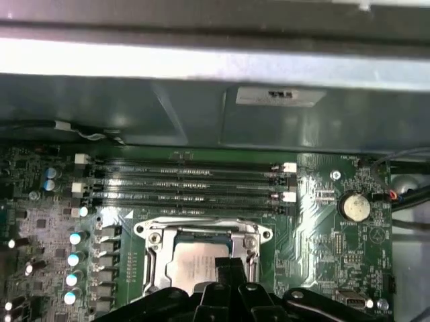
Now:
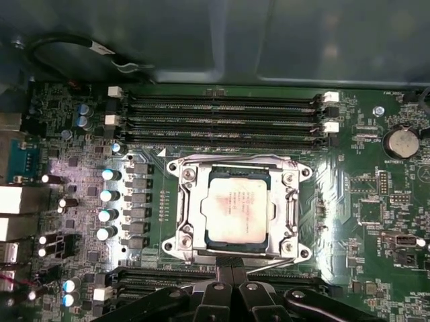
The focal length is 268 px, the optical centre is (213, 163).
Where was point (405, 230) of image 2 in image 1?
[357, 288]
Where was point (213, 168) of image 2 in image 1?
[178, 231]
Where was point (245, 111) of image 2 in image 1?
[210, 176]
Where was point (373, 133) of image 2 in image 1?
[330, 195]
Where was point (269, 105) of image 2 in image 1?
[233, 170]
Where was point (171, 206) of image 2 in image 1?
[138, 267]
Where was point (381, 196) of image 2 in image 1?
[336, 257]
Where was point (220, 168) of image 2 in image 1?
[185, 232]
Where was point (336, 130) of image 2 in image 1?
[294, 200]
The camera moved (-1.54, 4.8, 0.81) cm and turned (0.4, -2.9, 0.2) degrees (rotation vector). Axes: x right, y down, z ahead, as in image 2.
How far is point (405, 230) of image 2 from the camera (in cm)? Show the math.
Same point in image 1: (357, 288)
Lens distortion: small
Corrected for the turn = (357, 288) rotated by (-0.4, 2.9, -0.2) degrees = (376, 293)
Disparity in y = 293 − 230 = 63 px
Pixels from centre = 293 − 163 = 130 px
Depth = (focal length × move down − pixels from centre × move ahead) ÷ disparity = (268 × 4.8 − 130 × 0.81) ÷ 63 = (1286.4 − 105.3) ÷ 63 = 1181.1 ÷ 63 = 18.7 cm
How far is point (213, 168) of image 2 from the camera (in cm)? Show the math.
Same point in image 1: (178, 231)
Lens distortion: small
Corrected for the turn = (178, 231) rotated by (-0.4, 2.9, -0.2) degrees = (192, 233)
Disparity in y = 233 − 168 = 65 px
Pixels from centre = 233 − 163 = 70 px
Depth = (focal length × move down − pixels from centre × move ahead) ÷ disparity = (268 × 4.8 − 70 × 0.81) ÷ 65 = (1286.4 − 56.7) ÷ 65 = 1229.7 ÷ 65 = 18.9 cm
